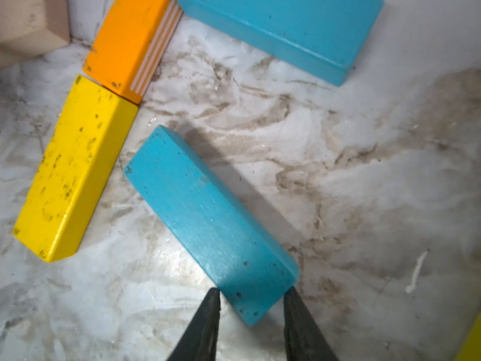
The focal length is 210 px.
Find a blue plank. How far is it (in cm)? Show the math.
Position in the image: (253, 271)
Edges: (142, 145), (277, 300)
Size in pixels = sqrt((277 - 142)**2 + (300 - 145)**2) = 206 px
Real size ~ 8.8 cm
Distance = focal length * real size / size in pixels = 210 * 8.8 / 206 = 9.0 cm
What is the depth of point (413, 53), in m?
0.089
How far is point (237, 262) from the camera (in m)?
0.087
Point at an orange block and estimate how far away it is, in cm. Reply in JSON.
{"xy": [129, 46], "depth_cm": 10.0}
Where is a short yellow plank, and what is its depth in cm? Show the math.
Position in the image: (97, 117)
Edges: (37, 255), (108, 90)
Size in pixels = sqrt((108 - 37)**2 + (255 - 90)**2) = 180 px
Real size ~ 8.9 cm
Distance = focal length * real size / size in pixels = 210 * 8.9 / 180 = 10.4 cm
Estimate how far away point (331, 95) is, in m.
0.095
